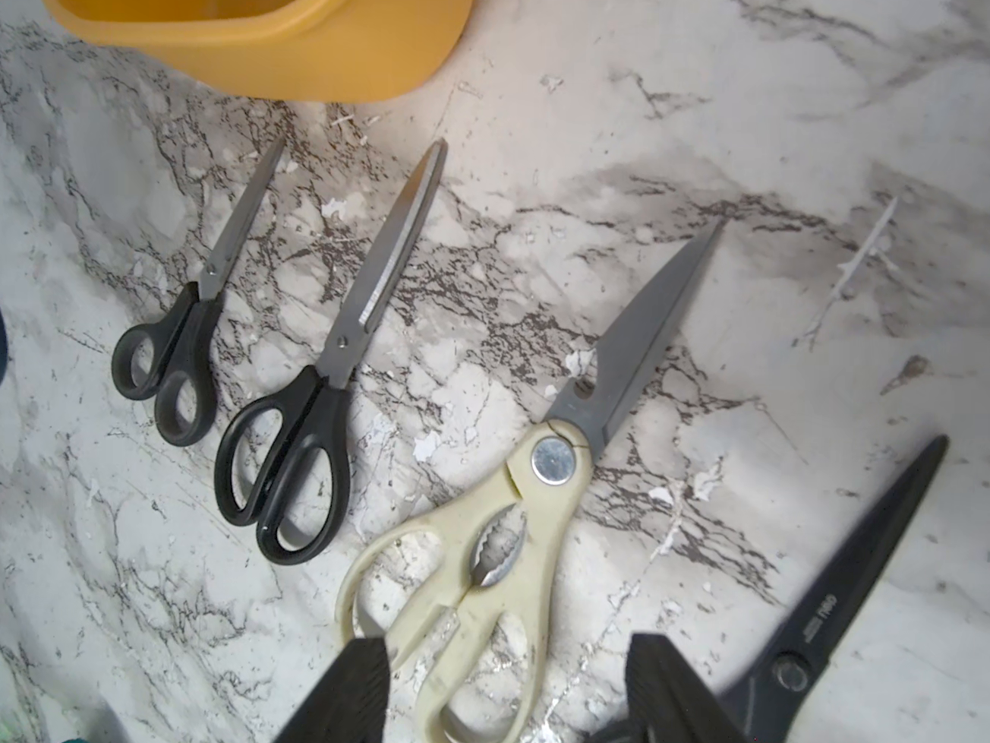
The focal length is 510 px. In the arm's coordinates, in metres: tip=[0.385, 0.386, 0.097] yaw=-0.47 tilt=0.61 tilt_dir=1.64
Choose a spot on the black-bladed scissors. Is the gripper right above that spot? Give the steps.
Black-bladed scissors: at (764, 698)
Where the gripper would land: (574, 556)
Offset right in the picture ≈ 0.057 m
Offset up in the picture ≈ -0.032 m
Picture right, in the arm's axes = (cos(yaw), sin(yaw)) = (cos(-0.47), sin(-0.47)) = (0.892, -0.453)
Picture up, in the arm's axes = (-sin(yaw), cos(yaw)) = (0.453, 0.892)
Move = offset right × picture right + offset up × picture up = 0.057 × (0.892, -0.453) + (-0.032) × (0.453, 0.892) = (0.036, -0.054) m
Target = tip + move = (0.385, 0.386) + (0.036, -0.054) = (0.421, 0.332) m
Length of the move = √(0.036² + (-0.054)²) = 0.065 m
Lined up (within 0.02 m)? 0.065 ≥ 0.02, so no
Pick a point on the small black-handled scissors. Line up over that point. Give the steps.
Small black-handled scissors: at (309, 404)
Where the gripper would land: (574, 556)
Offset right in the picture ≈ -0.102 m
Offset up in the picture ≈ 0.047 m
Picture right, in the arm's axes = (cos(yaw), sin(yaw)) = (cos(-0.47), sin(-0.47)) = (0.892, -0.453)
Picture up, in the arm's axes = (-sin(yaw), cos(yaw)) = (0.453, 0.892)
Move = offset right × picture right + offset up × picture up = -0.102 × (0.892, -0.453) + 0.047 × (0.453, 0.892) = (-0.070, 0.088) m
Target = tip + move = (0.385, 0.386) + (-0.070, 0.088) = (0.315, 0.474) m
Length of the move = √((-0.070)² + 0.088²) = 0.112 m
Lined up before moving (within 0.02 m)? 0.112 ≥ 0.02, so no
